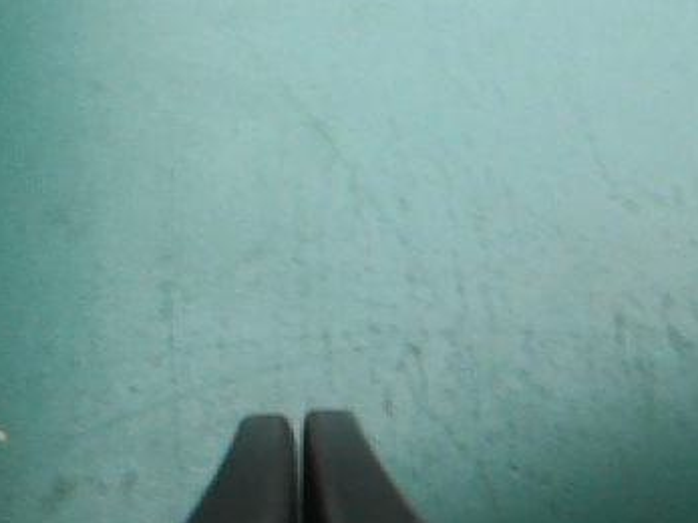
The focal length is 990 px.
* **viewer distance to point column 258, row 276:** 0.308 m.
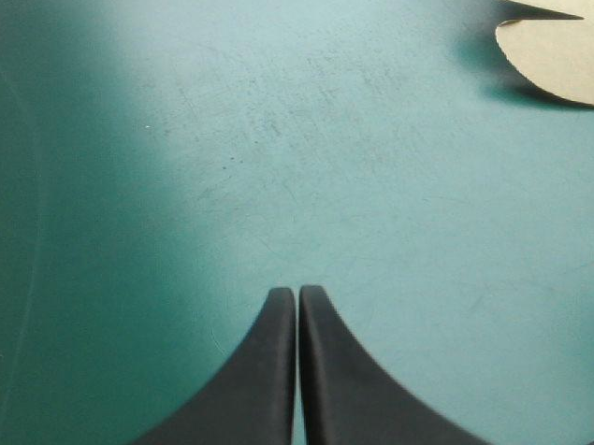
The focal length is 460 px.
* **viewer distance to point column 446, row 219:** 0.382 m.
